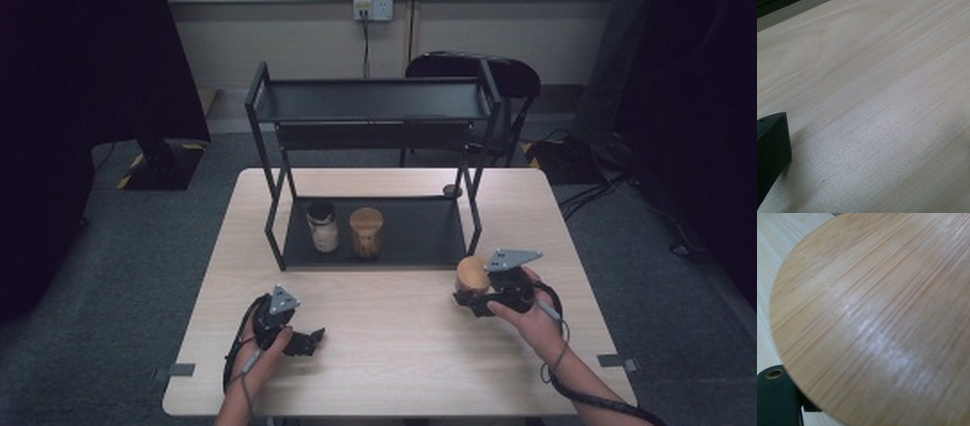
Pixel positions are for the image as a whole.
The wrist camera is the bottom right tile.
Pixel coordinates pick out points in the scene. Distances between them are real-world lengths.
Q: What distance is there between the point at [771, 281] and the point at [784, 244]?
A: approx. 6.1 centimetres
Q: What distance is there between the point at [777, 363] and the point at [785, 223]?
A: approx. 19.9 centimetres
Q: Give me the depth of the point at [784, 244].
A: approx. 24.6 centimetres
Q: Check whether the point at [771, 281] lies at a greater depth than the point at [785, 231]. True or false?
A: false
